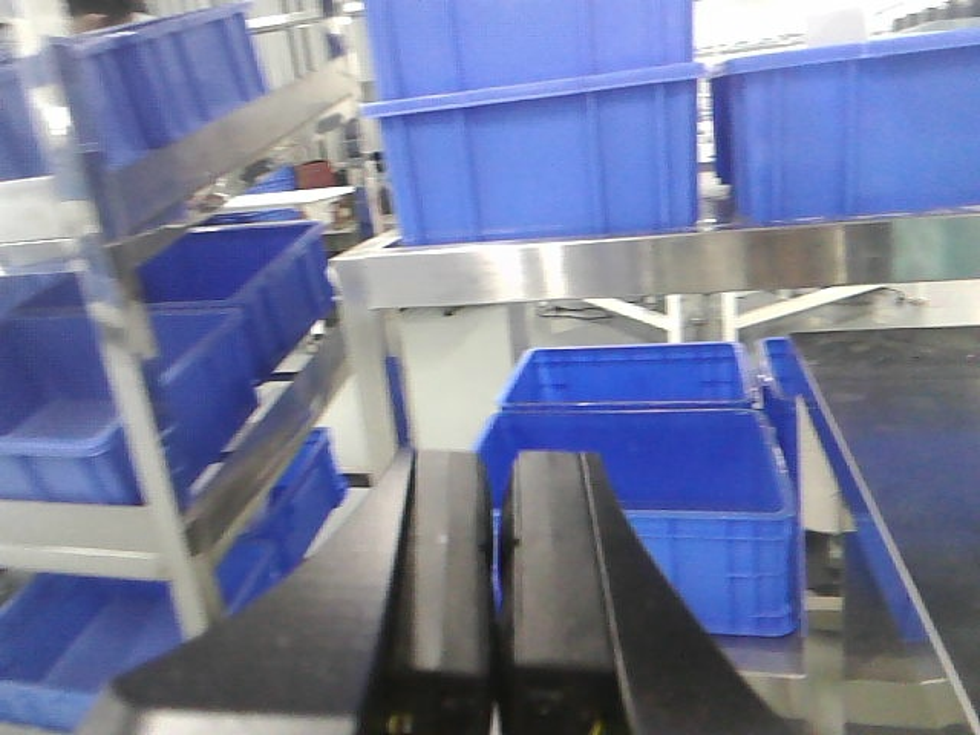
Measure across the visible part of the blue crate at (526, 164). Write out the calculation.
True span ≈ 31.1 cm
Edges: (393, 180), (696, 145)
Apparent span = √((696 − 393)² + (180 − 145)²) = 305 px
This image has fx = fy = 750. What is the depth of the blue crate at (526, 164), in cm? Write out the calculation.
Depth = focal length × true span / apparent span = 750 × 31.1 / 305 = 76.5 cm
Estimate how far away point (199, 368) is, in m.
1.113
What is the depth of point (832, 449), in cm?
55.6
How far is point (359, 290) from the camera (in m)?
0.808
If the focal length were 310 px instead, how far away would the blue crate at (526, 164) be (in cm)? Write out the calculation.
Depth = focal length × true span / apparent span = 310 × 31.1 / 305 = 31.6 cm
